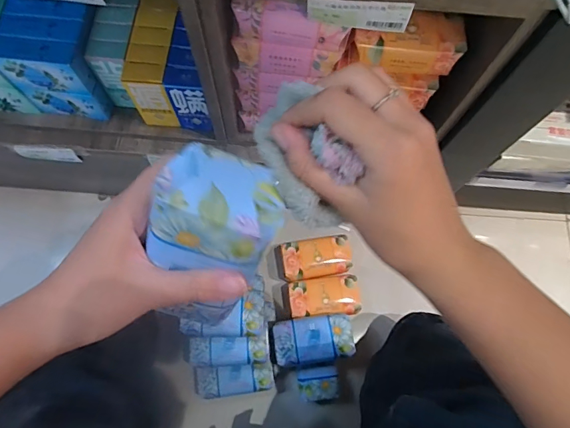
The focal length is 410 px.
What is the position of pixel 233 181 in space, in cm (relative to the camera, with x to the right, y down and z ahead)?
(-2.7, -1.7, 20.9)

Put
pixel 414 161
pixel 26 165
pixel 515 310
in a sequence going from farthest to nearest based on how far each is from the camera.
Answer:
1. pixel 26 165
2. pixel 515 310
3. pixel 414 161

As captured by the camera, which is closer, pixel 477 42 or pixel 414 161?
pixel 414 161

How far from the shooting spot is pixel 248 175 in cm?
21.6

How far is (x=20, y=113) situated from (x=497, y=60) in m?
0.641

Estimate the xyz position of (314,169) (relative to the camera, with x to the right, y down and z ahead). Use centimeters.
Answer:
(1.6, -2.4, 21.7)

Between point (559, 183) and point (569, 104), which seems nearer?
point (569, 104)

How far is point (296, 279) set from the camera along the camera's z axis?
720 millimetres

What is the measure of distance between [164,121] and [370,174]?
0.457 meters

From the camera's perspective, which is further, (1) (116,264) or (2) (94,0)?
(2) (94,0)

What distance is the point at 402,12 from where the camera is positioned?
1.144 feet

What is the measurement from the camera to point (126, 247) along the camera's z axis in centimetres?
23.0

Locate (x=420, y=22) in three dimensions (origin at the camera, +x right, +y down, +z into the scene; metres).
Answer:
(0.150, -0.212, 0.445)

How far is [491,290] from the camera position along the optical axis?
0.221 meters

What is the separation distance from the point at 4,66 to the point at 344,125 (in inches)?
19.74

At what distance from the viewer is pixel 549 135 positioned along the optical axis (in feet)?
1.839

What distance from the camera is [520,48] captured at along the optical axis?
0.376m

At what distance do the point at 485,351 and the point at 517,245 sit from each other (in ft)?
2.442

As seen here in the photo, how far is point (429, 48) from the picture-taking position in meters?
0.443

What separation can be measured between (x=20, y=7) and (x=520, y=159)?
2.379 ft

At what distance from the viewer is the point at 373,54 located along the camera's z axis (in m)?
0.440

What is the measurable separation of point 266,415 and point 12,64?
63.6 centimetres

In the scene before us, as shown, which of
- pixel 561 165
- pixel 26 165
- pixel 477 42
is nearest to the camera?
pixel 477 42
